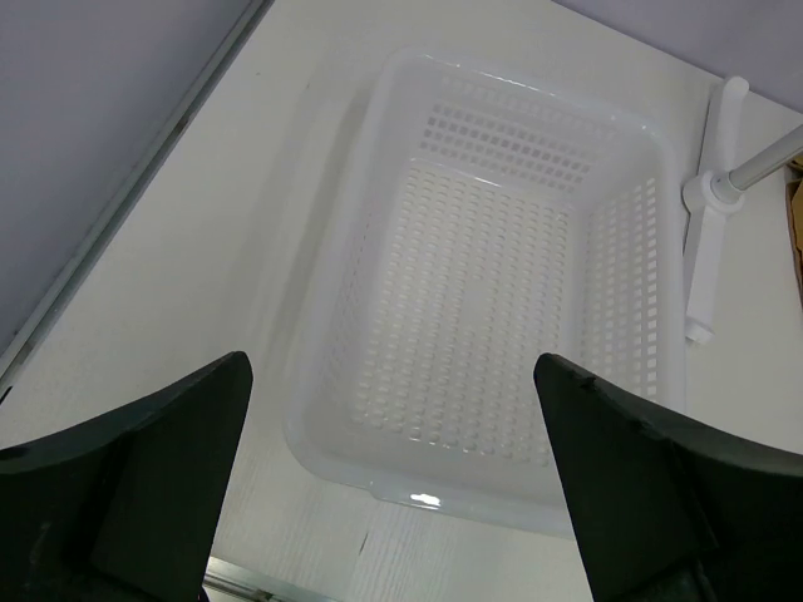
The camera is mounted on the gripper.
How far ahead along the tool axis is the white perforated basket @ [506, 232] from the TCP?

around 281 millimetres

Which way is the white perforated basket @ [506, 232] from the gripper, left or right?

right

